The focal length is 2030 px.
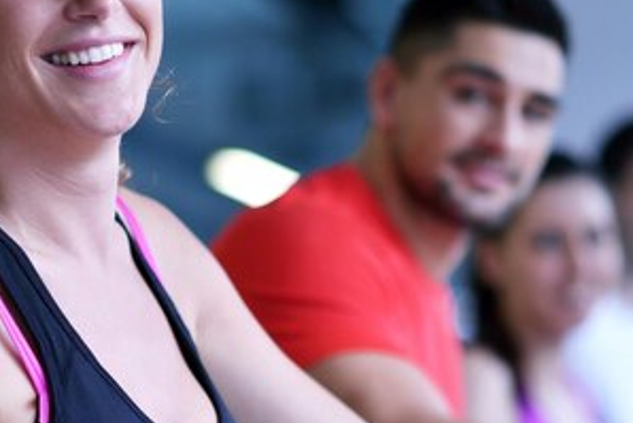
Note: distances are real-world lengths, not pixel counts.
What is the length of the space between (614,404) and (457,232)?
0.98m

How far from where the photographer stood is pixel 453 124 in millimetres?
2995

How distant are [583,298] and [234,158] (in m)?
7.87

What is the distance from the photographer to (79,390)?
1.60 m

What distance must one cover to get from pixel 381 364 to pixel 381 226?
0.38m

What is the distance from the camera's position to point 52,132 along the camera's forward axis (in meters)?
1.69

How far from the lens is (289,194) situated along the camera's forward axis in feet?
8.96

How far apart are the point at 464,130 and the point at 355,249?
40 centimetres

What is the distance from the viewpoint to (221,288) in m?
2.00

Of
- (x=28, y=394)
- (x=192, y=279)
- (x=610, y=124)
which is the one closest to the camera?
(x=28, y=394)

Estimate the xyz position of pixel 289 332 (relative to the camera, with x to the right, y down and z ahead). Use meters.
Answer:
(-0.03, 0.15, 2.54)

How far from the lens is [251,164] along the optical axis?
450 inches

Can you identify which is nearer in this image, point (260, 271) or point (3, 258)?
point (3, 258)

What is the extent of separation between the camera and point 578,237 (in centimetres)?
372

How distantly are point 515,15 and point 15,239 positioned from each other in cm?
151

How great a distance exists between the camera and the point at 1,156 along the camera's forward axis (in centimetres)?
169

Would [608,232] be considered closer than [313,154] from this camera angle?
Yes

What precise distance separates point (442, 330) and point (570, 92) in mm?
4157

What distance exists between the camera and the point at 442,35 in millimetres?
3088

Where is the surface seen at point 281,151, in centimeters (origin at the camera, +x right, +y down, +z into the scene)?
(-21, -35, 1204)

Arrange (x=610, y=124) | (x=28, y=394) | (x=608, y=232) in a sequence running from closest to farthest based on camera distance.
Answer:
(x=28, y=394)
(x=608, y=232)
(x=610, y=124)

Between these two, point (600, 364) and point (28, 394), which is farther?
point (600, 364)

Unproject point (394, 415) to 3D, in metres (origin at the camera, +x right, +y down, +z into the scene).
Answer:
(0.09, 0.24, 2.43)
